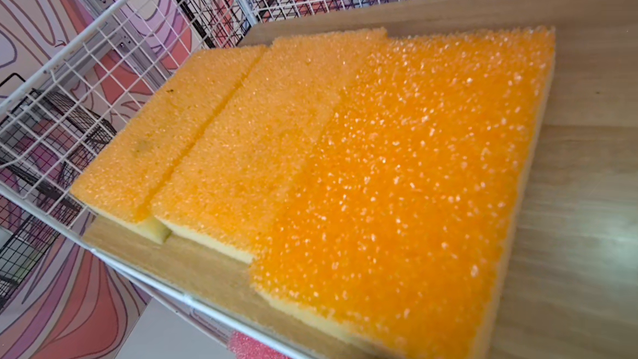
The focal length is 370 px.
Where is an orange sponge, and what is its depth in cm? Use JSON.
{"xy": [384, 255], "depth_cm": 10.3}
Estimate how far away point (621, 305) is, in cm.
8.9
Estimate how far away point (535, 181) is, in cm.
11.7
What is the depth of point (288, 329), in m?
0.119
